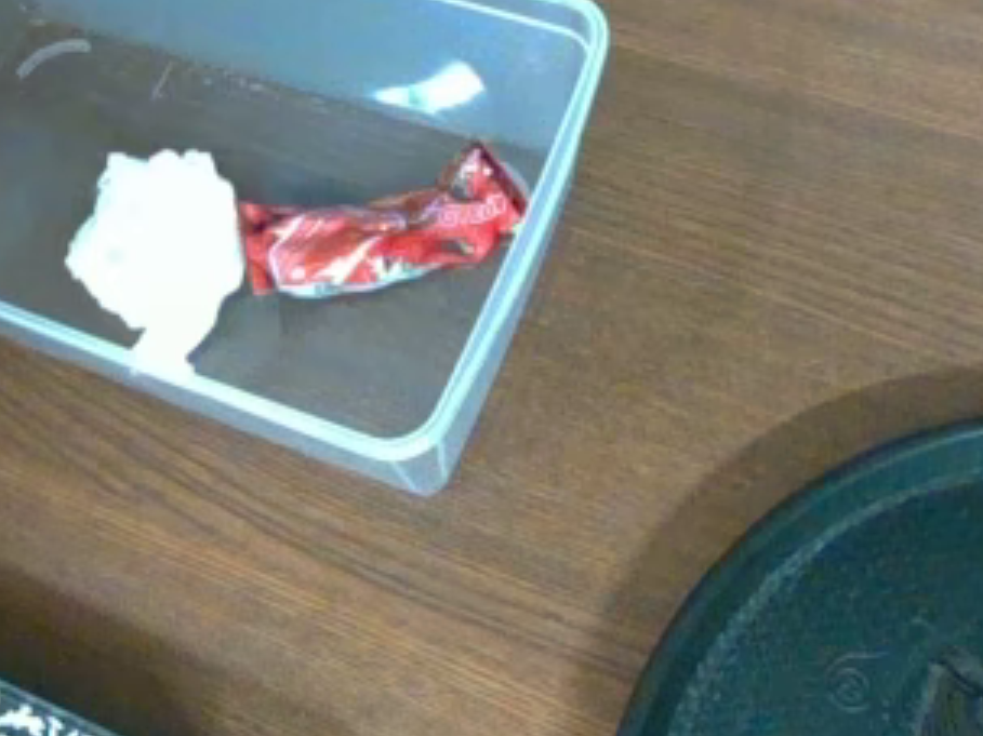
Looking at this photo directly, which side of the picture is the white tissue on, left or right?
left
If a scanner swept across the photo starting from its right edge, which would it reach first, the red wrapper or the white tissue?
the red wrapper
